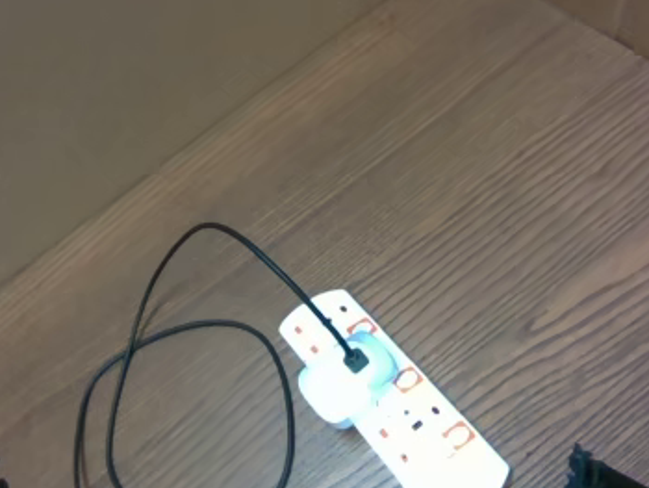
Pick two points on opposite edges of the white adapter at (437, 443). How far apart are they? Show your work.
Actual span ≈ 6.3 cm
Edge pixels: (399, 479), (464, 418)
Apparent span = √((464 − 399)² + (479 − 418)²) = 89 px
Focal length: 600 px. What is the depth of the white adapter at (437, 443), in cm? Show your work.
Depth = focal length × actual span ÷ apparent span = 600 × 6.3 ÷ 89 = 42.5 cm
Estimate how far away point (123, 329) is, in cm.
57.7
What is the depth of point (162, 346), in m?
0.56
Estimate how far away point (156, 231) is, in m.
0.62
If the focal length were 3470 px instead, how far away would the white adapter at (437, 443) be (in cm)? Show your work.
Depth = focal length × actual span ÷ apparent span = 3470 × 6.3 ÷ 89 = 245.6 cm
